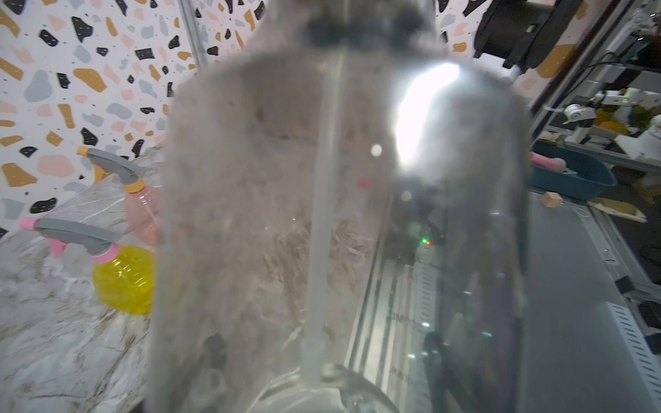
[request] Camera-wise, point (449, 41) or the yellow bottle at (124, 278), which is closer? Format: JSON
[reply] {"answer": "yellow bottle at (124, 278)"}
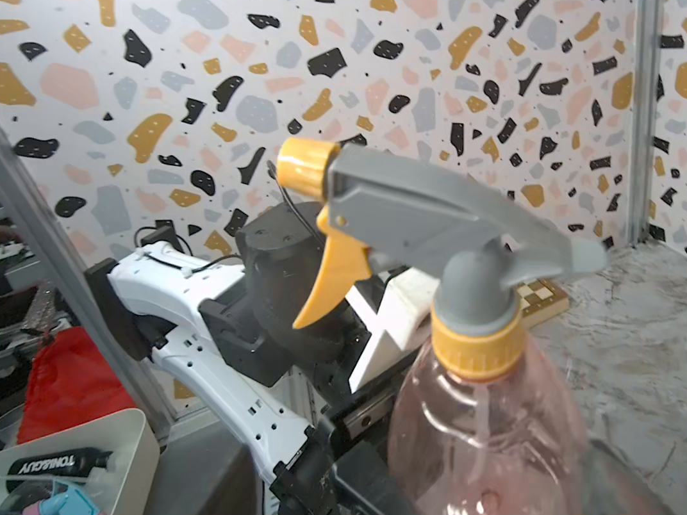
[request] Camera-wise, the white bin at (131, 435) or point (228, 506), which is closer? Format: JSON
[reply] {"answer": "point (228, 506)"}
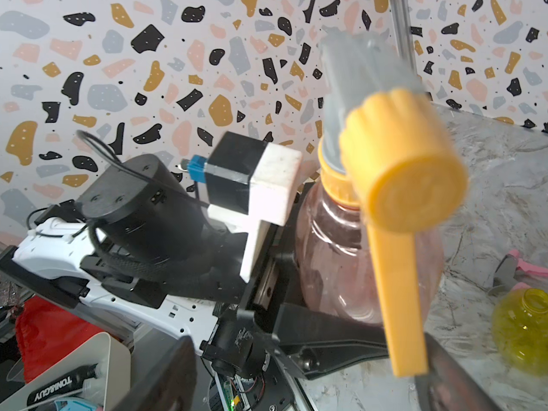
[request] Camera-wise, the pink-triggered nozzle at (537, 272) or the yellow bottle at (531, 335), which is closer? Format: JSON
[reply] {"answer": "yellow bottle"}
